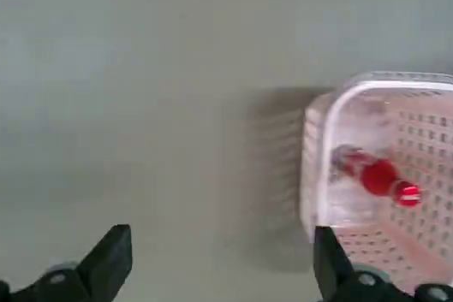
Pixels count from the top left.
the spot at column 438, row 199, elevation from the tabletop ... 11 cm
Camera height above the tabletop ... 52 cm
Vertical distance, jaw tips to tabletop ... 38 cm
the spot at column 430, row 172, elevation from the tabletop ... 9 cm
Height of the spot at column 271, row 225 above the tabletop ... 0 cm
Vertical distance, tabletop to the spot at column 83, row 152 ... 0 cm
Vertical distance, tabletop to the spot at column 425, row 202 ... 9 cm
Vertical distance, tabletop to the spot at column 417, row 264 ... 11 cm
